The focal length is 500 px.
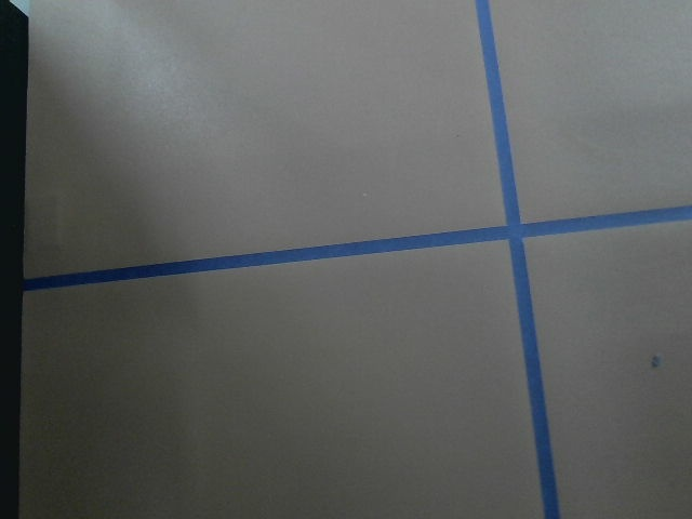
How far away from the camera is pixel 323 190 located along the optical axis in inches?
15.28

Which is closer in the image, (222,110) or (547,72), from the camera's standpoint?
(547,72)

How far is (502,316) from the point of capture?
0.35 metres

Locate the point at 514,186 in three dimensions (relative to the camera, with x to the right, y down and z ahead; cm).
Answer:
(12.2, -5.6, 36.8)

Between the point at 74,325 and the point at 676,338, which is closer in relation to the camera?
the point at 676,338

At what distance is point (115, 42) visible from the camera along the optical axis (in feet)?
1.43

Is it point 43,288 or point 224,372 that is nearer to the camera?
point 224,372

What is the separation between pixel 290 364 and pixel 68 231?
0.712 feet

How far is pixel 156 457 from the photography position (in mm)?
374

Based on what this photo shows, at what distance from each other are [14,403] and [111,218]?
0.535ft

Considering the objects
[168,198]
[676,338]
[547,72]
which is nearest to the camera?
[676,338]

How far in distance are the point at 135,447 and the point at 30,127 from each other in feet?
0.94

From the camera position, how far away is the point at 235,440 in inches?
14.46

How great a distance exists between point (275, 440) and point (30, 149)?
0.32m

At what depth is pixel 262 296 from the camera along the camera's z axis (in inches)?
15.02

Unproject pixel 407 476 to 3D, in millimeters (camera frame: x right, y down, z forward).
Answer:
(42, 148, 347)

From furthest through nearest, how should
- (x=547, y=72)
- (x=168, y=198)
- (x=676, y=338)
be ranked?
(x=168, y=198) > (x=547, y=72) > (x=676, y=338)

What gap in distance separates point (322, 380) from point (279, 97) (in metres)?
0.23

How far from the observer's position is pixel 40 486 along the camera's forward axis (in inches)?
15.07

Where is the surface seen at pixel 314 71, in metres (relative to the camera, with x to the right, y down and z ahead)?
(-0.026, -0.154, 0.405)

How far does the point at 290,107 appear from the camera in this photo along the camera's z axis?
403mm

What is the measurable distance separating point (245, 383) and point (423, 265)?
0.516 feet

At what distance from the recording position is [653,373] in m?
0.34
